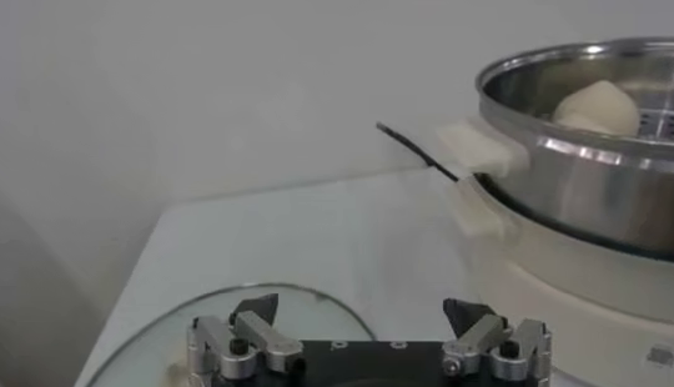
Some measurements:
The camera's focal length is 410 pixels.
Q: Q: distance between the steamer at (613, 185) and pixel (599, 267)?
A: About 6.4 centimeters.
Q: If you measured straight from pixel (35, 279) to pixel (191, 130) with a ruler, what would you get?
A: About 39.8 centimeters.
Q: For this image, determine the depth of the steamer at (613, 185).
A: About 25.9 centimeters.
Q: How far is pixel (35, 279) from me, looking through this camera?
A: About 71.4 centimeters.
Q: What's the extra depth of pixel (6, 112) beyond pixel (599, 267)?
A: About 30.7 centimeters.
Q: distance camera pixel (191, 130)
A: About 64.3 centimeters.
